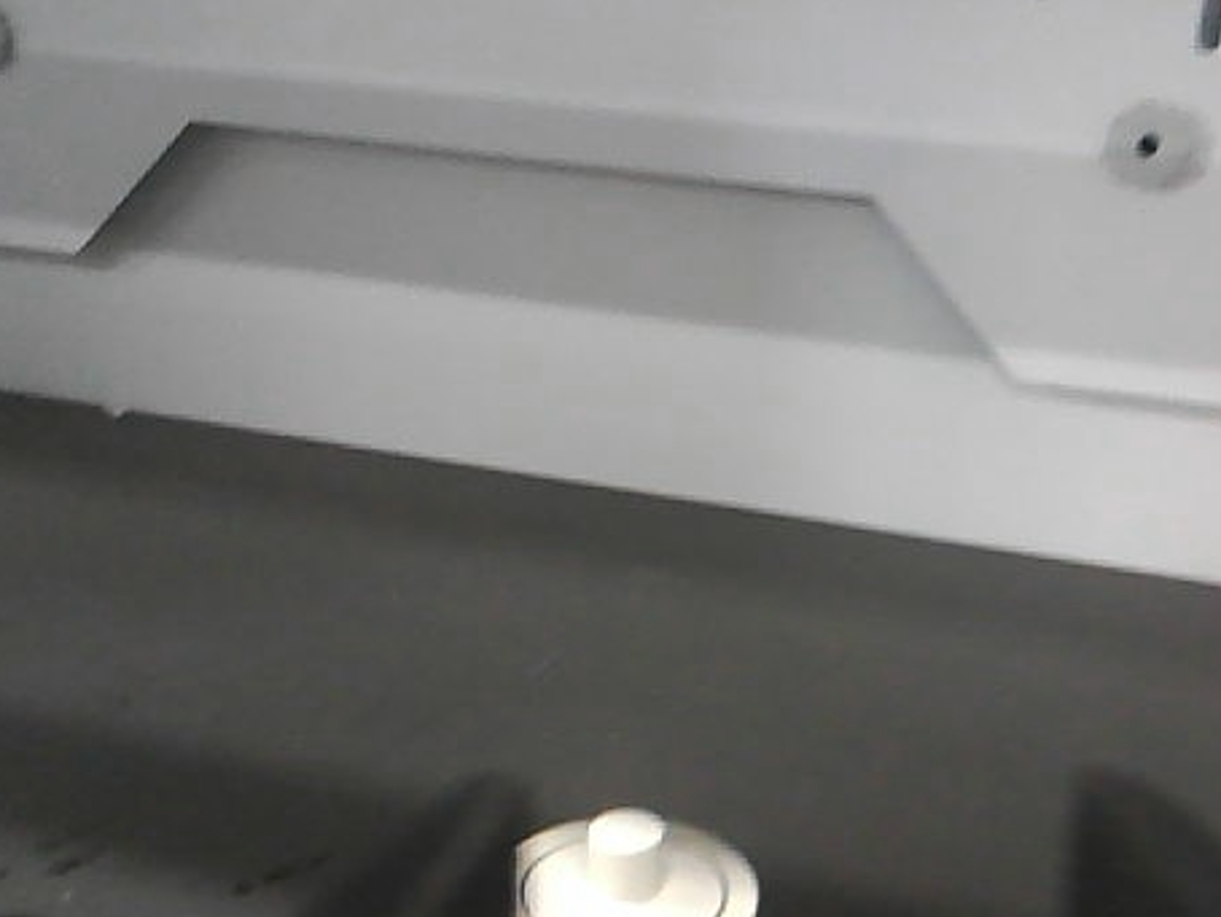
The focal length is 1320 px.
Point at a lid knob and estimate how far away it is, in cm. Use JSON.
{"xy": [625, 840], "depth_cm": 39.8}
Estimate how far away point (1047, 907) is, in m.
0.546
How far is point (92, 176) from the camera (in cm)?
100.1
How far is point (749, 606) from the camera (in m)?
0.807
